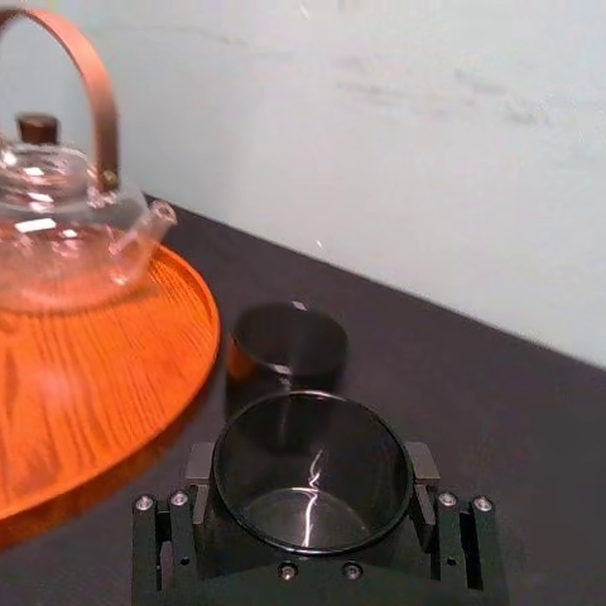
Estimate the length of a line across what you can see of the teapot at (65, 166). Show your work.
Physical size ≈ 17.4 cm
Edges: (41, 311), (87, 41)
Size in the image = √((87 - 41)² + (311 - 41)²) = 274 px
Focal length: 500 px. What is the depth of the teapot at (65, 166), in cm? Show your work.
Depth = focal length × physical size / size in the image = 500 × 17.4 / 274 = 31.8 cm
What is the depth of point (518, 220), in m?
0.40
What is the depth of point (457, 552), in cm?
14.1
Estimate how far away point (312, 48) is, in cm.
43.3
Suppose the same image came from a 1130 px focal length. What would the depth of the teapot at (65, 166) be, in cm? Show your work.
Depth = focal length × physical size / size in the image = 1130 × 17.4 / 274 = 71.8 cm
